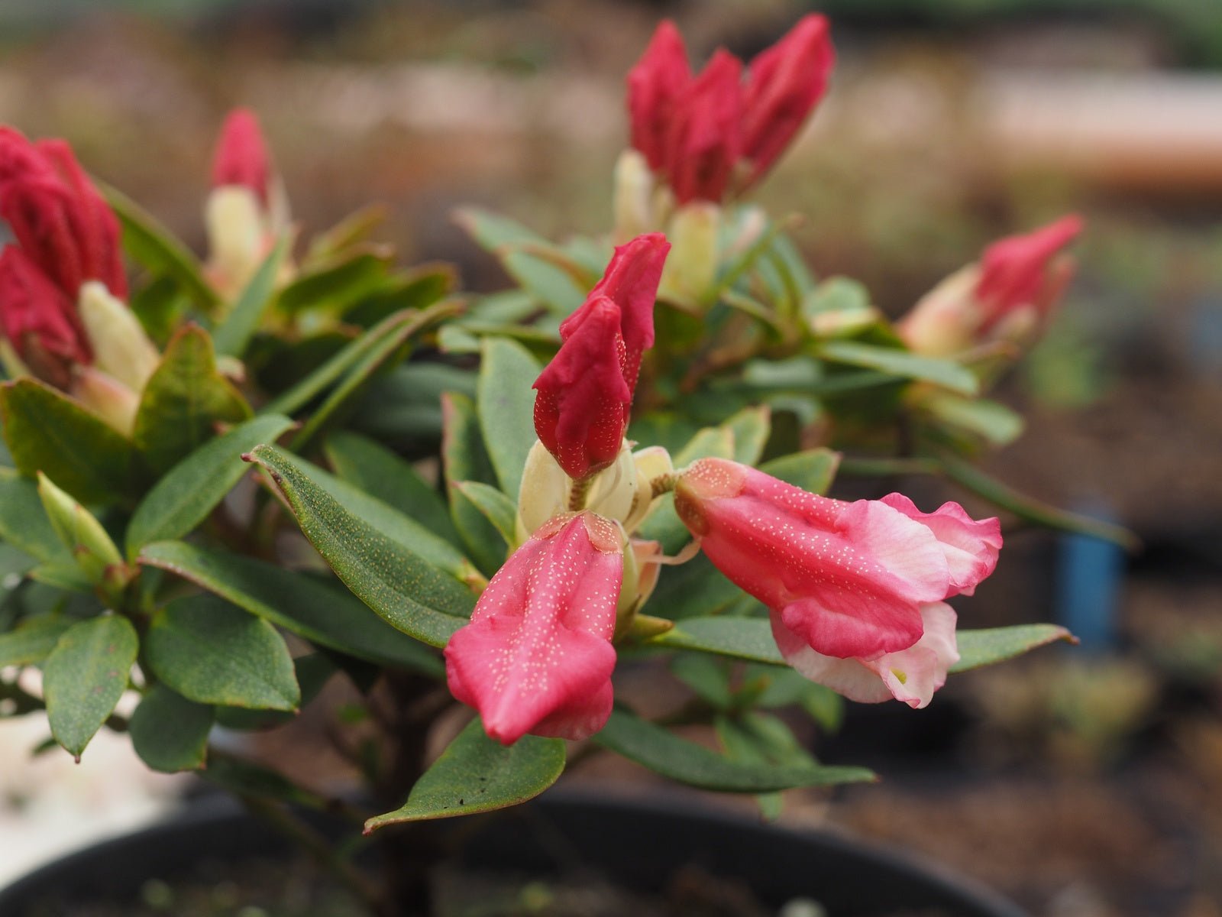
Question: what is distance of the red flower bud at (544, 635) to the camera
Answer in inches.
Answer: ~7.4 in

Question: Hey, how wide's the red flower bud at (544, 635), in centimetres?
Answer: ~1.5 cm

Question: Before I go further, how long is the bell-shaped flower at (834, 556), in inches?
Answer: ~1.3 in

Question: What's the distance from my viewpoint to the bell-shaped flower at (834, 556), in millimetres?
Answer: ~197 mm

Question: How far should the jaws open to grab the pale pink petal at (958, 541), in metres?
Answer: ~0.014 m

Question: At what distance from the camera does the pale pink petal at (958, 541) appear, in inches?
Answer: ~7.8 in

